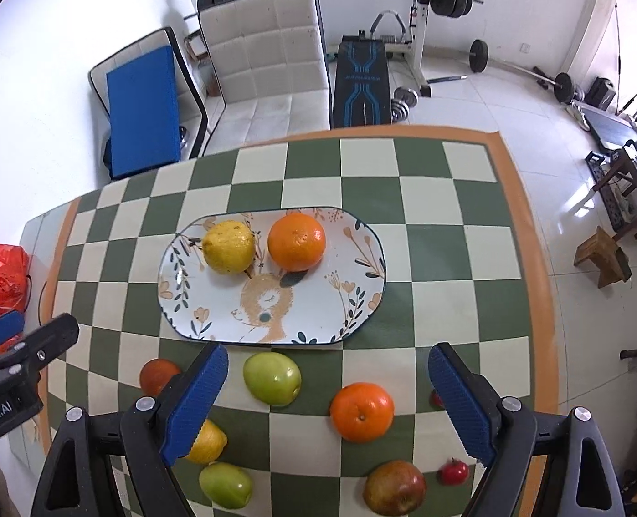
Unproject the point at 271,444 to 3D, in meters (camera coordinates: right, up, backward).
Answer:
(-0.054, -0.209, -0.263)

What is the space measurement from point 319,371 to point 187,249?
22.9 centimetres

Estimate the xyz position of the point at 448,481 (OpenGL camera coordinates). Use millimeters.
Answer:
(141, -244, -210)

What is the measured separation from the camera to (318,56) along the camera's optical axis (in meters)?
0.77

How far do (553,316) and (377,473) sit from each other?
295mm

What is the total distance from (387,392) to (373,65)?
164.8 centimetres

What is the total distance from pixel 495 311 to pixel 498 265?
0.06 meters

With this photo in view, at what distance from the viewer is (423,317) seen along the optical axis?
0.30 m

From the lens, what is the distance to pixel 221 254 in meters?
0.28

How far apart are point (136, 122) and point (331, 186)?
846 mm

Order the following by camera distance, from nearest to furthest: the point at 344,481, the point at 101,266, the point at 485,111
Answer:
the point at 344,481
the point at 101,266
the point at 485,111

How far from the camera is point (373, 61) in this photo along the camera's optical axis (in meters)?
1.32

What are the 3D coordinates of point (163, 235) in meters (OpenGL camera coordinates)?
(-0.236, 0.037, -0.381)

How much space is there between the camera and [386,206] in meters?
0.35

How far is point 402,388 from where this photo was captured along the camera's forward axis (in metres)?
0.27

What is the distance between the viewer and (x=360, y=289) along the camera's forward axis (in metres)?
0.31

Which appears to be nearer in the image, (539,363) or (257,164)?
(539,363)

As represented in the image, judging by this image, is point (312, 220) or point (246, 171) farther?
point (246, 171)

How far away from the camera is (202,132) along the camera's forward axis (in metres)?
0.91

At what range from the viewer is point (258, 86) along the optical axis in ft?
2.88

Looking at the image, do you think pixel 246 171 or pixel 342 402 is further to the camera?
pixel 246 171

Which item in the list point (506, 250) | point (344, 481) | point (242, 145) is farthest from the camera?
point (242, 145)

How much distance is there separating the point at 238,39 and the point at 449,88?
1.44 m
